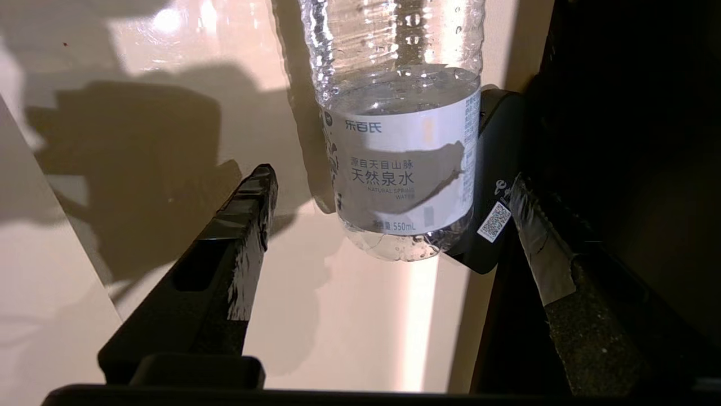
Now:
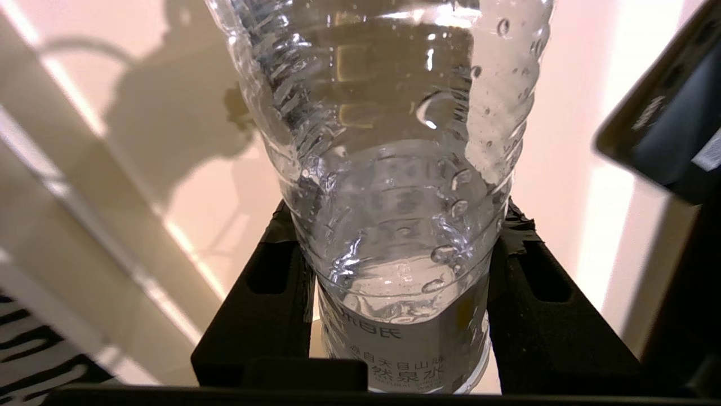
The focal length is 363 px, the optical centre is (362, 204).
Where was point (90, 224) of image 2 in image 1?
out of view
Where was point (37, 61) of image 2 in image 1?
out of view
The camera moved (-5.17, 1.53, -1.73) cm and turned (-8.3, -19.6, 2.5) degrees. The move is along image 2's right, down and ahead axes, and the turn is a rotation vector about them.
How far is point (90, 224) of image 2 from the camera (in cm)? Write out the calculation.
In image 1: out of view, so can't triangulate
Depth ≈ 26.9 cm
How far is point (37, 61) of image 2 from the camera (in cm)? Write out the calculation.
In image 1: out of view, so can't triangulate
Depth ≈ 23.8 cm
